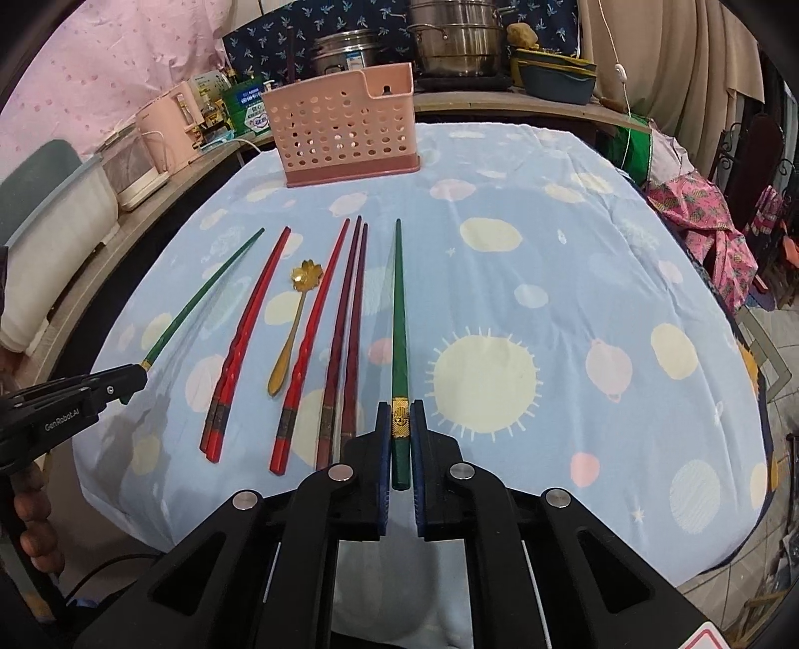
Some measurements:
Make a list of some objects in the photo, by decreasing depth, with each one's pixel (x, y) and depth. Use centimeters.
- pink plastic basket: [352, 124], 30.5 cm
- gold flower spoon: [305, 278], 23.6 cm
- red chopstick: [214, 427], 16.7 cm
- dark red chopstick: [349, 423], 16.3 cm
- dark red chopstick: [323, 458], 15.0 cm
- red chopstick: [278, 462], 14.9 cm

